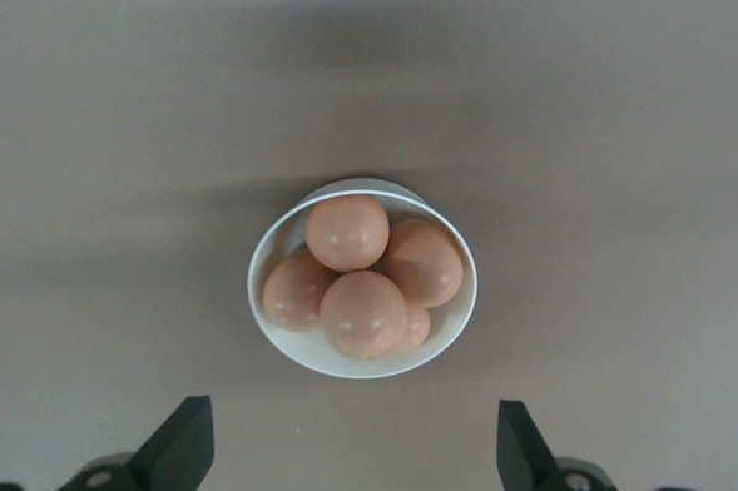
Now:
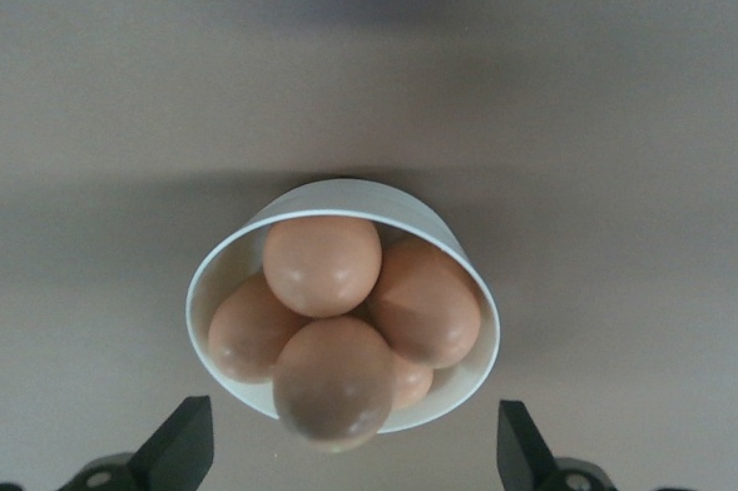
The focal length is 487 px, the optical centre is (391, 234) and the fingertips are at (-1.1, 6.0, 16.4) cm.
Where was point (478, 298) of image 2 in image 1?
[460, 254]
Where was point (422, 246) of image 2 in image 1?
[417, 221]
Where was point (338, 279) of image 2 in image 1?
[363, 240]
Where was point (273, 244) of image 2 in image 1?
[314, 219]
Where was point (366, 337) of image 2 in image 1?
[383, 283]
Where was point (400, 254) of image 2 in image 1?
[402, 228]
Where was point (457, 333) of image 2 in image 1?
[446, 279]
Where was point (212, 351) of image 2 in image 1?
[267, 308]
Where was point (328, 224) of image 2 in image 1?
[354, 201]
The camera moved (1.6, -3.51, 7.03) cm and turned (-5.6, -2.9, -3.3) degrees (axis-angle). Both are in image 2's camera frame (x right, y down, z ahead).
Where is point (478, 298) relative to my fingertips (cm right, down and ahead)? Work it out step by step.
Match in image 1: (460, 254)
Lens distortion: small
Without the rotation = (460, 254) rotated by (5.6, 2.9, 3.3) degrees = (485, 211)
Disparity in y = 211 - 298 = -87 px
Pixels from centre = 211 - 234 = -23 px
Depth = (focal length * move down - pixels from centre * move ahead) / disparity = (487 * (-3.51) - (-23) * 7.03) / (-87) = (-1709.37 - (-161.69)) / (-87) = -1547.68 / (-87) = 17.8 cm
Right of the camera = (x - centre x) * depth / focal length = (478 - 391) * 17.8 / 487 = 3.2 cm
Down from the camera = (y - centre y) * depth / focal length = (298 - 234) * 17.8 / 487 = 2.3 cm
Offset = (right, down, depth) - fingertips = (3.2, 2.3, 17.8) - (-1.1, 6.0, 16.4) = (4.3, -3.7, 1.4) cm
Would the fingertips close on that exact spot? no
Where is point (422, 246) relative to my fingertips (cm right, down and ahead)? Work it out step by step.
Match in image 1: (417, 221)
Lens distortion: small
Without the rotation = (417, 221) rotated by (5.6, 2.9, 3.3) degrees = (444, 175)
Disparity in y = 175 - 246 = -71 px
Pixels from centre = 175 - 234 = -59 px
Depth = (focal length * move down - pixels from centre * move ahead) / disparity = (487 * (-3.51) - (-59) * 7.03) / (-71) = (-1709.37 - (-414.77)) / (-71) = -1294.6 / (-71) = 18.2 cm
Right of the camera = (x - centre x) * depth / focal length = (422 - 391) * 18.2 / 487 = 1.2 cm
Down from the camera = (y - centre y) * depth / focal length = (246 - 234) * 18.2 / 487 = 0.4 cm
Offset = (right, down, depth) - fingertips = (1.2, 0.4, 18.2) - (-1.1, 6.0, 16.4) = (2.3, -5.6, 1.8) cm
Would the fingertips close on that exact spot? no
